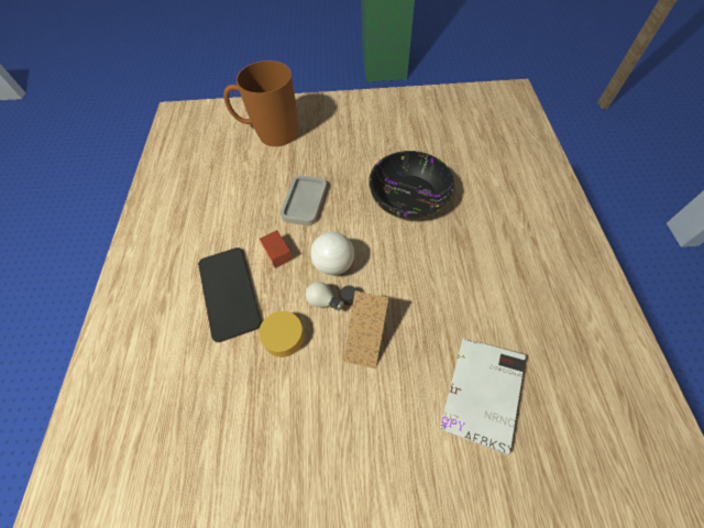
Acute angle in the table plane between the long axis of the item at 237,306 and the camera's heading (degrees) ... 17 degrees
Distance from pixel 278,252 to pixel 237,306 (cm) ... 10.3 cm
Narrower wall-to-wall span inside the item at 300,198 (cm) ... 5.1 cm
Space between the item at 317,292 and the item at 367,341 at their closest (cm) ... 1.9 cm
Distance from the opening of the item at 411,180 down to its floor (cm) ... 3.8 cm
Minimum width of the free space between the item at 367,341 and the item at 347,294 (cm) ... 1.0 cm
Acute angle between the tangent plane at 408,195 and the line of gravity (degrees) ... 90 degrees
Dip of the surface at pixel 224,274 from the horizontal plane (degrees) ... 0 degrees
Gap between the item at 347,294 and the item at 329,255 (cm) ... 2.1 cm
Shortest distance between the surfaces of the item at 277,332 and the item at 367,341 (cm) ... 6.3 cm
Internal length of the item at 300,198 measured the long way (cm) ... 8.8 cm
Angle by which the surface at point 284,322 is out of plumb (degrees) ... 90 degrees
